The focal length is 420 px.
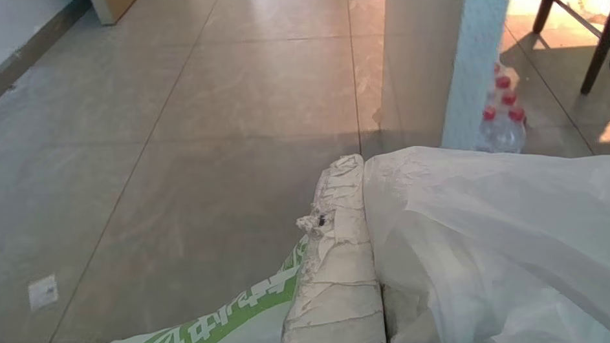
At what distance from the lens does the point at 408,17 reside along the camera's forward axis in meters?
0.66

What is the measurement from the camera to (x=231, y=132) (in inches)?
48.82

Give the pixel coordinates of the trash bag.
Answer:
(561,250)

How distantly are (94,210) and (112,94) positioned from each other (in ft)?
1.83

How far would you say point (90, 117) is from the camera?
1.36 m

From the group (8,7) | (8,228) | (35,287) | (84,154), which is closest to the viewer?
(35,287)

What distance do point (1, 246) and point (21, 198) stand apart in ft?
0.52

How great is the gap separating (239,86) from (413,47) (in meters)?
0.90

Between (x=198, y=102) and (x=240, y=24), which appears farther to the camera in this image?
(x=240, y=24)

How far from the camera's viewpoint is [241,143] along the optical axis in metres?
1.20

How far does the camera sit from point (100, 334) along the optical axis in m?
0.80

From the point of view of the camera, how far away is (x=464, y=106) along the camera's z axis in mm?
430

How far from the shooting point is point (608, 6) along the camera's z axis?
5.211ft

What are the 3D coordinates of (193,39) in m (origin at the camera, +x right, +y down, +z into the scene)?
(-0.448, -0.530, 1.734)

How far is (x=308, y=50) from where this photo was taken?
5.211 ft

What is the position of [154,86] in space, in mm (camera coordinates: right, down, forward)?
(-511, -287, 1474)

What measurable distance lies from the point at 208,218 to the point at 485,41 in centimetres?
76.1

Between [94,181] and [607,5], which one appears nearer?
[94,181]
